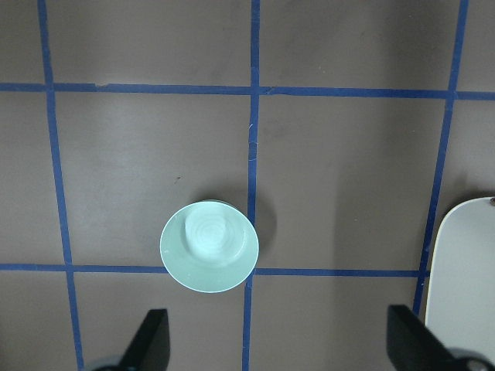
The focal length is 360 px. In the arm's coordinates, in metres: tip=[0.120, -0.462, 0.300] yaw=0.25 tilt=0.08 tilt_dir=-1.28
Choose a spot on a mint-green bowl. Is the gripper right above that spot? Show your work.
Mint-green bowl: at (209, 241)
Spot straight below the gripper: (258, 186)
Gap right in the image ~ -0.065 m
Gap up in the image ~ -0.073 m
Image right, in the arm's axes = (cos(yaw), sin(yaw)) = (cos(0.25), sin(0.25)) = (0.969, 0.247)
Image up, in the arm's axes = (-sin(yaw), cos(yaw)) = (-0.247, 0.969)
Move = gap right * image right + gap up * image up = -0.065 * (0.969, 0.247) + (-0.073) * (-0.247, 0.969) = (-0.045, -0.087) m
Goal = tip + move = (0.120, -0.462) + (-0.045, -0.087) = (0.075, -0.549) m
Distance to move = sqrt((-0.045)**2 + (-0.087)**2) = 0.098 m
Lined up (within 0.02 m)? 0.098 >= 0.02, so no
